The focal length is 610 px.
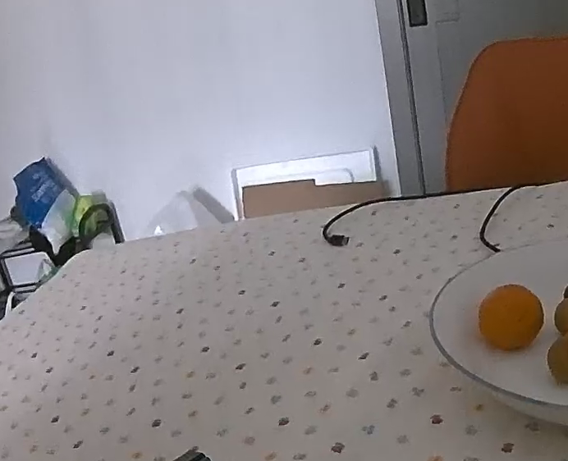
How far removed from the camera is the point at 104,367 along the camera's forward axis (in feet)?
1.528

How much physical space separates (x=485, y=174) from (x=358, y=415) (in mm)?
521

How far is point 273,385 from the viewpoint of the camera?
0.389m

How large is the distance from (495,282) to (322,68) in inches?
60.56

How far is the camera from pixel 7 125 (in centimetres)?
212.4

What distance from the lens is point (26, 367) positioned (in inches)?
19.71

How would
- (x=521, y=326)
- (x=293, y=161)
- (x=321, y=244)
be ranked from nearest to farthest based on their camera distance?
(x=521, y=326), (x=321, y=244), (x=293, y=161)

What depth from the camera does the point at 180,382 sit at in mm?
419

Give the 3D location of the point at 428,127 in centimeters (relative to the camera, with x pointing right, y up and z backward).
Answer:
(42.5, 31.7, -180.9)

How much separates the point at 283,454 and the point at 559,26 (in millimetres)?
1683

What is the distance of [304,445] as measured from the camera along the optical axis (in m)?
0.322

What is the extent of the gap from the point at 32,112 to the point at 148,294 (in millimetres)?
1774

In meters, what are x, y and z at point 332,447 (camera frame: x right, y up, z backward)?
(0.024, -0.115, -0.314)

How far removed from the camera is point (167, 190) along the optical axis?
82.04 inches

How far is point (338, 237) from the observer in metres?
0.598

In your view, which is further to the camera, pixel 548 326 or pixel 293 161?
pixel 293 161

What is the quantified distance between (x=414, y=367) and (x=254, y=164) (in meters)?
1.654

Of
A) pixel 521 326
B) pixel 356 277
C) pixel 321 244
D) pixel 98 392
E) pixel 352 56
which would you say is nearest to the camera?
pixel 521 326

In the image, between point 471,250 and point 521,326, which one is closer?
point 521,326

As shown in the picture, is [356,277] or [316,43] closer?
[356,277]

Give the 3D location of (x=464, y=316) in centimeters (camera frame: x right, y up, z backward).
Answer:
(11.0, -5.2, -36.3)

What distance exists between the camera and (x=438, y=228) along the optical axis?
57.9cm

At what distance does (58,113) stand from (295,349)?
190.7 centimetres
